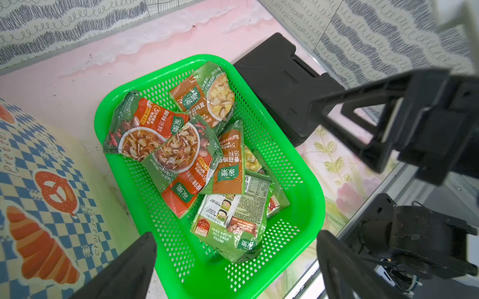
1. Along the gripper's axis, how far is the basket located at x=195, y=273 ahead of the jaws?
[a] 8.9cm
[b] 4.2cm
[a]
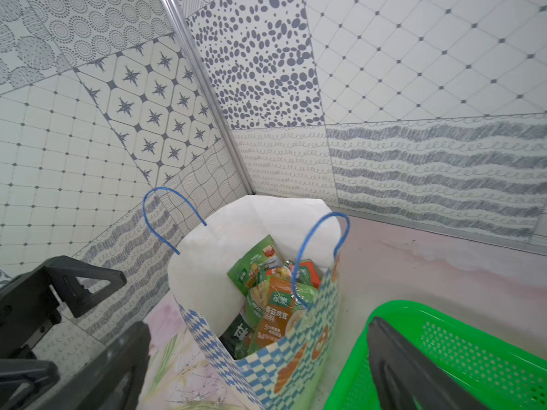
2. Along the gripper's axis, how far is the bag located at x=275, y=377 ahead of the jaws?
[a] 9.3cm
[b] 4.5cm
[a]
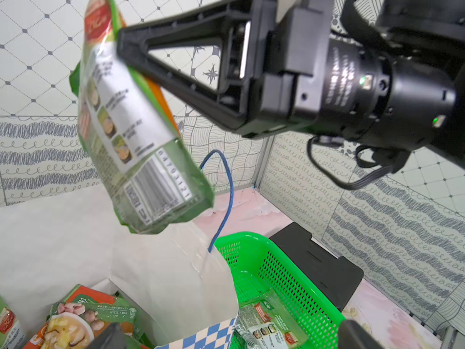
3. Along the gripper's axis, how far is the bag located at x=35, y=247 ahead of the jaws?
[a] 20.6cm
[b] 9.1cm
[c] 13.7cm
[a]
